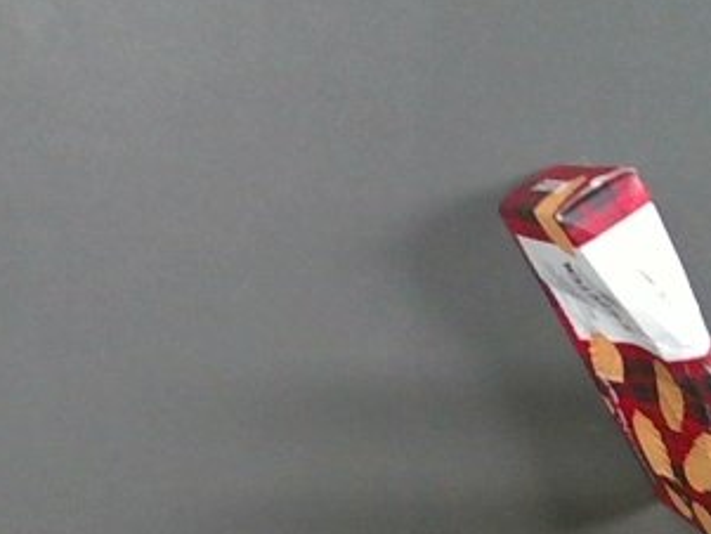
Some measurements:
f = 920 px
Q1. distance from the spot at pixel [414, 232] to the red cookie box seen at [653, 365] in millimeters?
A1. Around 146 millimeters

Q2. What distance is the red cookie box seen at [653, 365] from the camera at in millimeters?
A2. Around 475 millimeters

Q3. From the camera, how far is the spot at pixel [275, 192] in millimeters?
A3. Around 523 millimeters

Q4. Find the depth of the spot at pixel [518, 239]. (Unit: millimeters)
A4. Around 535 millimeters

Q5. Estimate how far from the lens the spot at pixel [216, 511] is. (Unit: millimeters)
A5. Around 542 millimeters

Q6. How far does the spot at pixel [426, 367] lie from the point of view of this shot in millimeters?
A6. Around 544 millimeters

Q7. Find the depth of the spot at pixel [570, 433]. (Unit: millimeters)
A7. Around 558 millimeters

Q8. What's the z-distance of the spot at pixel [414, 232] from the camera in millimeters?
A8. Around 534 millimeters

